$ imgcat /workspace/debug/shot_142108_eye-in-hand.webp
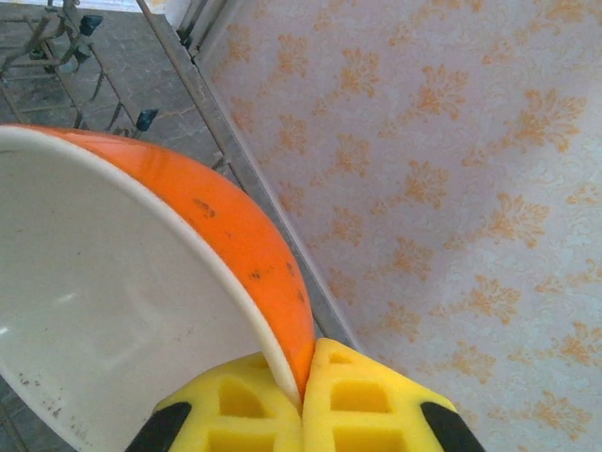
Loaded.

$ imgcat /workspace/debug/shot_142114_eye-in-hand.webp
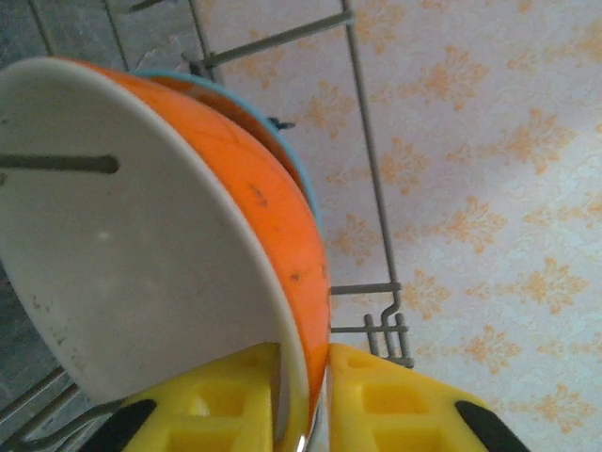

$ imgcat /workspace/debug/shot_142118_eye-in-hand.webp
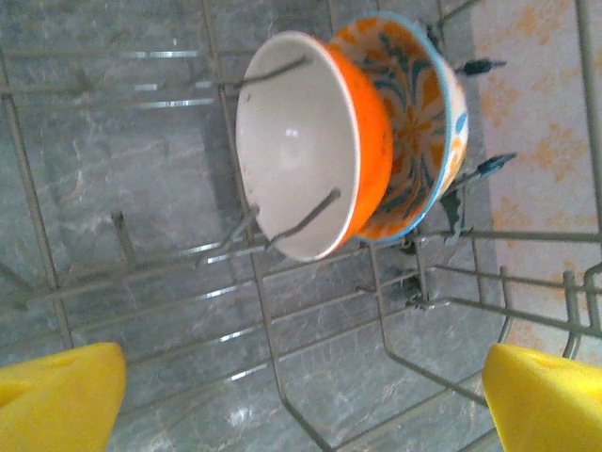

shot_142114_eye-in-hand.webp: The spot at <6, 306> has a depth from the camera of 165 mm.
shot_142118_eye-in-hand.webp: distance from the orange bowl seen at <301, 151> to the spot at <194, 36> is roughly 115 mm
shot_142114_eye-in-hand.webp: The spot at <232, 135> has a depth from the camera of 77 mm.
